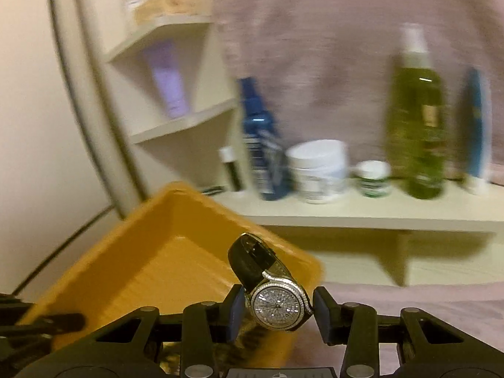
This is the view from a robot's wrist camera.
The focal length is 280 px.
[request] checking depth order, the orange tray or the wristwatch nearer the camera? Tell me briefly.
[reply] I'd say the wristwatch.
[request] Hey, how wide's the blue spray bottle (centimetres)? Tell me briefly.
[reply] About 3.9 centimeters.
